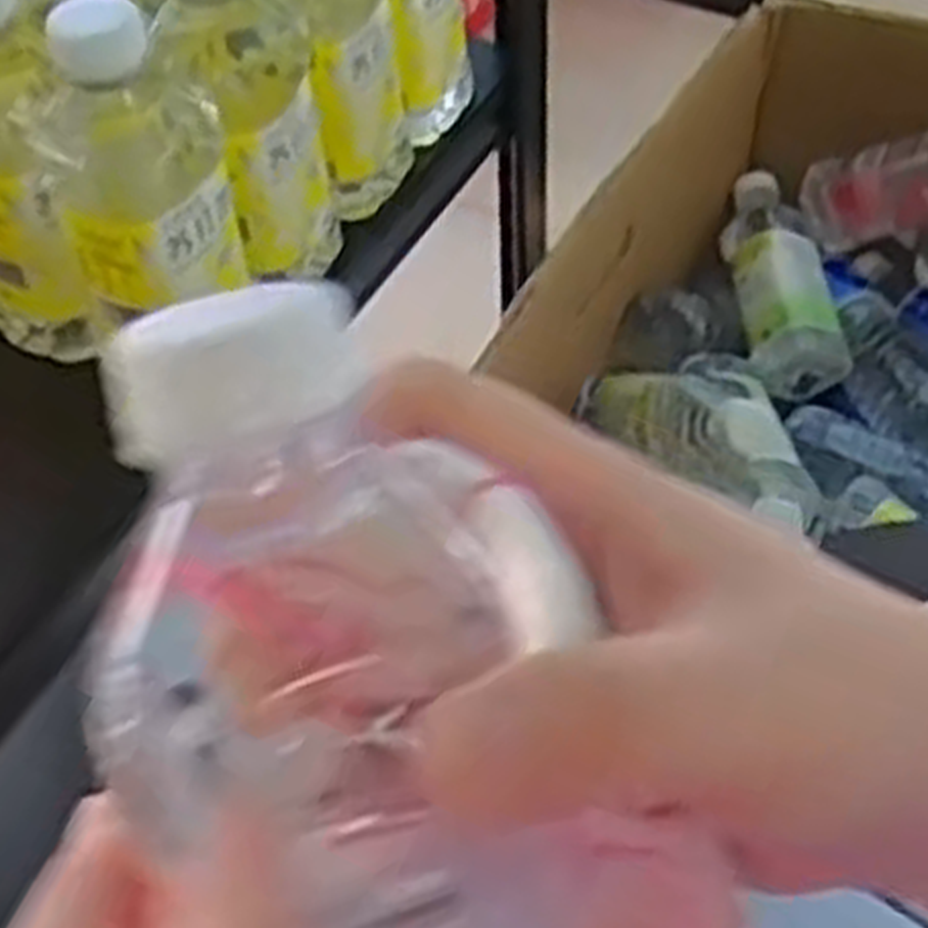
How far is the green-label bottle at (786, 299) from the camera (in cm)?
102.1
